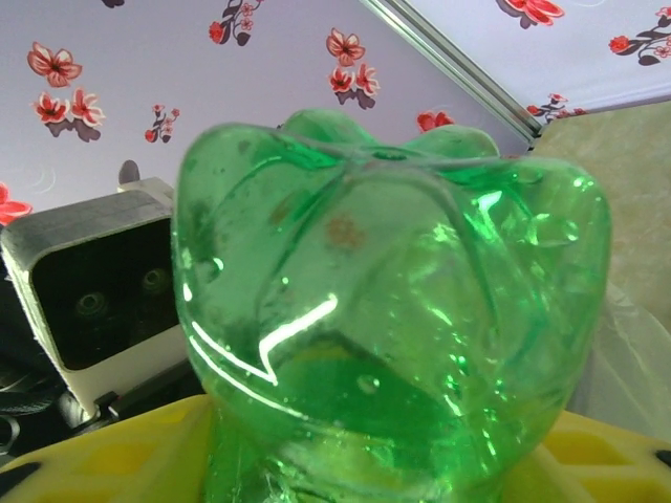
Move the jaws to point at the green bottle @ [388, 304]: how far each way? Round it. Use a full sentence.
For a straight-on approach to the green bottle @ [388, 304], shift the end effector 1 centimeter right and 4 centimeters up.
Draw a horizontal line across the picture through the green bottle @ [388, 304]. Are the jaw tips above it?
No.
